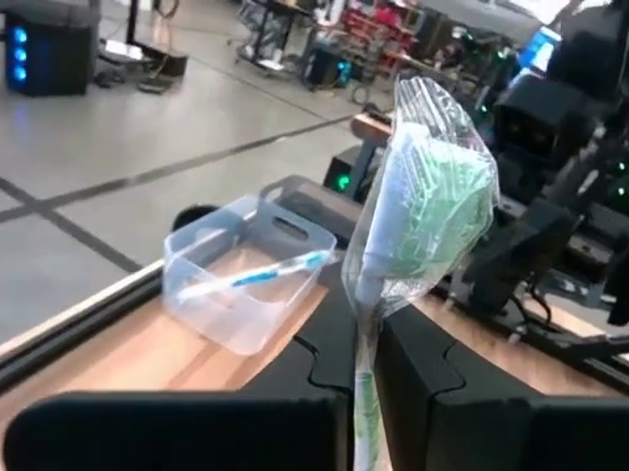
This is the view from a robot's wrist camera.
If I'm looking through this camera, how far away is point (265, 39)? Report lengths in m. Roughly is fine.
5.47 m.
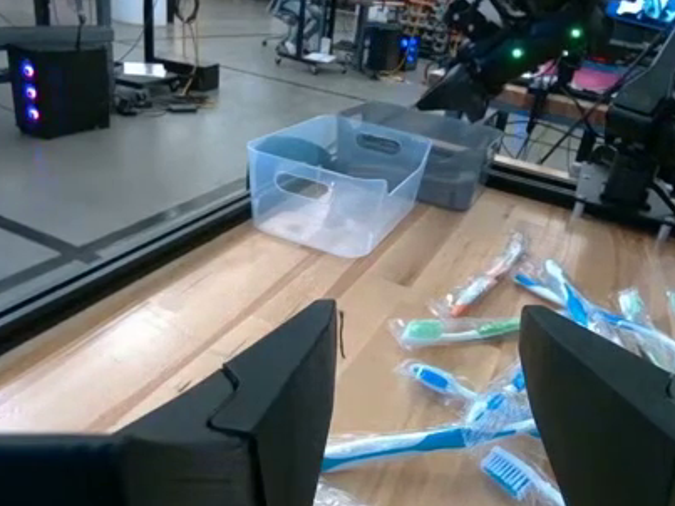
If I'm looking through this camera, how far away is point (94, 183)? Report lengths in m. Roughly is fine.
2.77 m.
